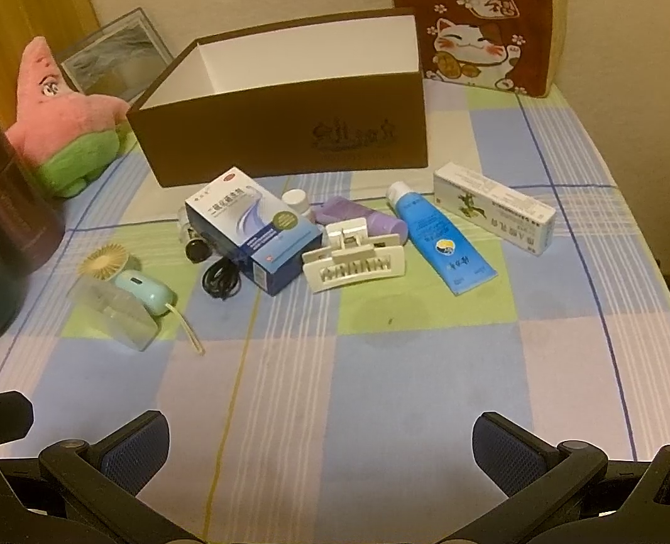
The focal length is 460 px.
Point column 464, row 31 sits 58.0 cm from the camera.
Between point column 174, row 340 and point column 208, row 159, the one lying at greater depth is point column 208, row 159.
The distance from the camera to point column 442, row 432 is 30.7 cm.
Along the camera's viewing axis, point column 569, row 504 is 6.7 cm out.
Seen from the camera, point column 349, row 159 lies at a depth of 52.1 cm.
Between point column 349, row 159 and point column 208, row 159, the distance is 16.9 cm.
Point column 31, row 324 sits 45.4 cm from the camera.
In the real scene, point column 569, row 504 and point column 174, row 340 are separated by 38.7 cm, point to point.
